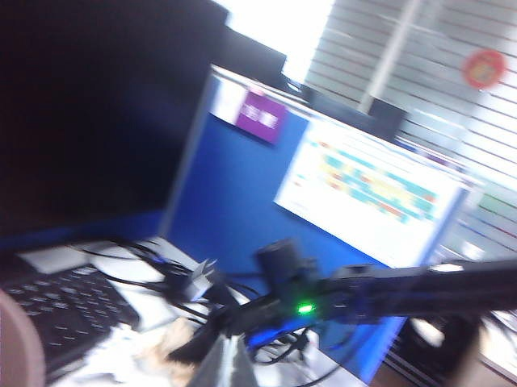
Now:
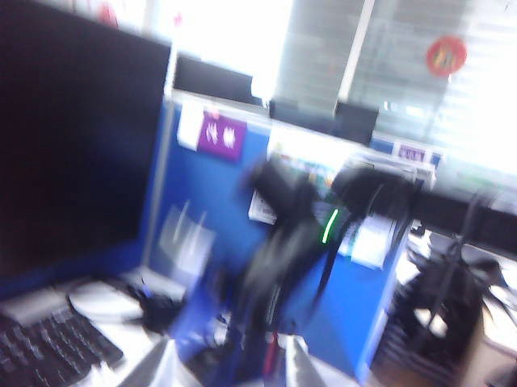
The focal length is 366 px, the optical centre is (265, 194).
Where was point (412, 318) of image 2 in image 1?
[409, 327]
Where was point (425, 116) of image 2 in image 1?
[453, 125]
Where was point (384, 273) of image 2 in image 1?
hidden
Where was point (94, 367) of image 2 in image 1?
[113, 327]
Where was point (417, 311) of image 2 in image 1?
[414, 320]
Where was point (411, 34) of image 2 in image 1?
[452, 41]
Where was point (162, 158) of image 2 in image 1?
[196, 129]
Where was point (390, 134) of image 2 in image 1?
[414, 140]
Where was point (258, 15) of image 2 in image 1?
[298, 0]
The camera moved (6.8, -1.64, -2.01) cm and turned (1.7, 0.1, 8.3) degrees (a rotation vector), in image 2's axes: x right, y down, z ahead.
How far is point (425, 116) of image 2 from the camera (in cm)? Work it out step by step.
In image 1: (453, 125)
Lens distortion: small
Without the rotation = (453, 125) rotated by (-1.7, -0.1, -8.3) degrees = (440, 110)
Parallax in x = 440 − 425 = 15 px
Pixels from centre = 440 − 265 = 175 px
Depth = (focal length × move right − pixels from centre × move ahead) ÷ parallax = (366 × 6.8 − 175 × (-2.01)) ÷ 15 = (2488.8 − (-351.75)) ÷ 15 = 2840.55 ÷ 15 = 189.4 cm
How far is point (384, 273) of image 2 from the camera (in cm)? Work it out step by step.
In image 1: hidden, so can't triangulate
Depth ≈ 70.8 cm
